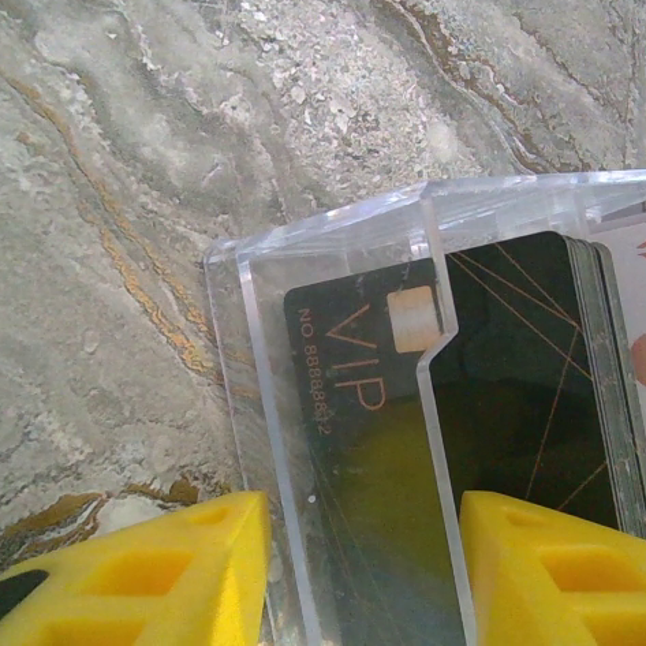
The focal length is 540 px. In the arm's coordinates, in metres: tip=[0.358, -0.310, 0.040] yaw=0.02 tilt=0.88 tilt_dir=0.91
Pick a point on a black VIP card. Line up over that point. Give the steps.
Black VIP card: at (514, 387)
Where the gripper would land: (332, 513)
Error right in the picture ≈ 0.012 m
Error up in the picture ≈ 0.022 m
Picture right, in the arm's axes = (cos(yaw), sin(yaw)) = (cos(0.02), sin(0.02)) = (1.000, 0.020)
Picture up, in the arm's axes = (-sin(yaw), cos(yaw)) = (-0.020, 1.000)
Move = error right × picture right + error up × picture up = 0.012 × (1.000, 0.020) + 0.022 × (-0.020, 1.000) = (0.012, 0.022) m
Target = tip + move = (0.358, -0.310) + (0.012, 0.022) = (0.370, -0.288) m
Distance to move = √(0.012² + 0.022²) = 0.025 m
Lined up before moving (within 0.02 m)? 0.025 ≥ 0.02, so no
